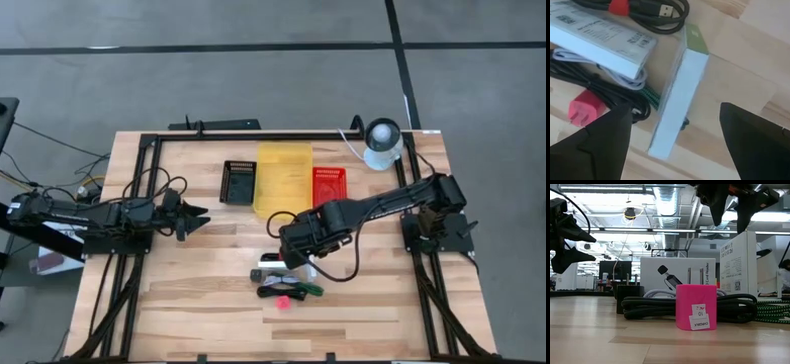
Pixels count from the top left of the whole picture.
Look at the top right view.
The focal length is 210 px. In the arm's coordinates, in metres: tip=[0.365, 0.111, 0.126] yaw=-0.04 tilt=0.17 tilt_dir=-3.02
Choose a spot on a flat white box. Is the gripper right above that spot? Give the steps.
Flat white box: at (580, 34)
Spot straight below the gripper: (680, 90)
Gap right in the image: about -0.081 m
Gap up in the image: about 0.025 m
Image right, in the arm's axes = (cos(yaw), sin(yaw)) = (cos(-0.04), sin(-0.04)) = (0.999, -0.040)
Image up, in the arm's axes = (-sin(yaw), cos(yaw)) = (0.040, 0.999)
Move = gap right * image right + gap up * image up = -0.081 * (0.999, -0.040) + 0.025 * (0.040, 0.999) = (-0.080, 0.028) m
New position = tip + move = (0.365, 0.111) + (-0.080, 0.028) = (0.285, 0.139) m
Length of the move = sqrt((-0.080)^2 + 0.028^2) = 0.085 m
Lined up (within 0.02 m)? 0.085 >= 0.02, so no
